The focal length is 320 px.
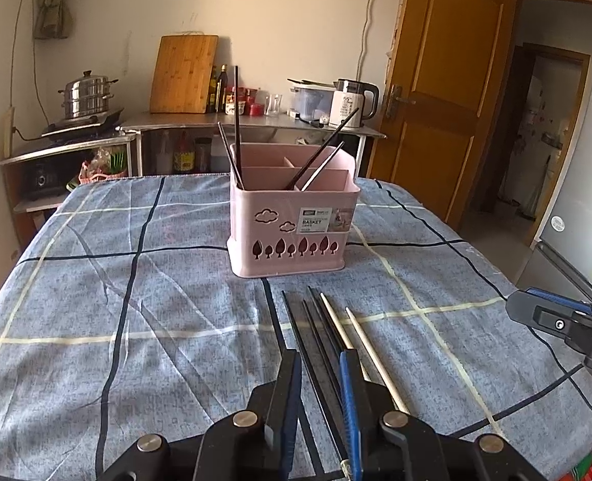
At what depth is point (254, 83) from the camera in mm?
1570

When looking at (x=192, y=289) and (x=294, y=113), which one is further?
(x=294, y=113)

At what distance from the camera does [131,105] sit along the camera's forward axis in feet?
4.726

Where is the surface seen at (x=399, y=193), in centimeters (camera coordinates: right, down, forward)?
(24.1, -11.5, 71.2)

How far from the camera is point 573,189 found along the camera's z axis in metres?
0.703

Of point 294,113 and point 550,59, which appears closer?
point 294,113

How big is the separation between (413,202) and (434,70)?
45.81 inches

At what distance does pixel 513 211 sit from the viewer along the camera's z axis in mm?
3076

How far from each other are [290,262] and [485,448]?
0.340 metres

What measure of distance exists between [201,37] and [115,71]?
494 millimetres

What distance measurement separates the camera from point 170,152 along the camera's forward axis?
4.944ft

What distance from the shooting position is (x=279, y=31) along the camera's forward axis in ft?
4.749

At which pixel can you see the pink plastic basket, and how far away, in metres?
(294, 225), 0.364 metres

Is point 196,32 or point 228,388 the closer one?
point 228,388

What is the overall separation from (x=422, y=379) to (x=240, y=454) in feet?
0.822

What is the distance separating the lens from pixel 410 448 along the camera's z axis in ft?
0.195

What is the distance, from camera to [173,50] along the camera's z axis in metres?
1.336

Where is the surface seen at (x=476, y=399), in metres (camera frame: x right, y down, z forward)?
(0.173, 0.150, 0.237)
